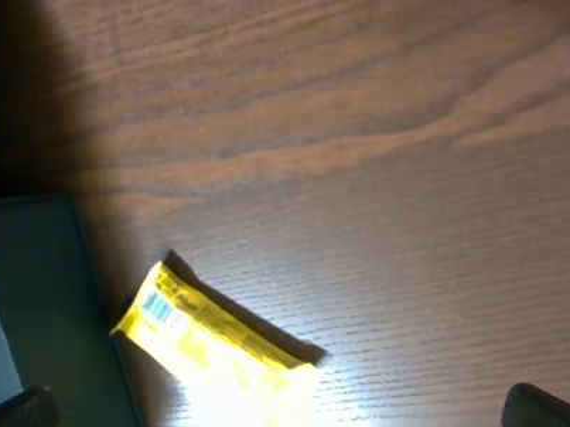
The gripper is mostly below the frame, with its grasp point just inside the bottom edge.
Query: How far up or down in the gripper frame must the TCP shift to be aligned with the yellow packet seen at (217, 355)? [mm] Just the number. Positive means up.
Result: -92
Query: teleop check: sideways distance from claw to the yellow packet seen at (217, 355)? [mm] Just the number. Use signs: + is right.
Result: -34
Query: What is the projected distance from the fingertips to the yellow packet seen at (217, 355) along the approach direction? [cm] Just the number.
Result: 14.3
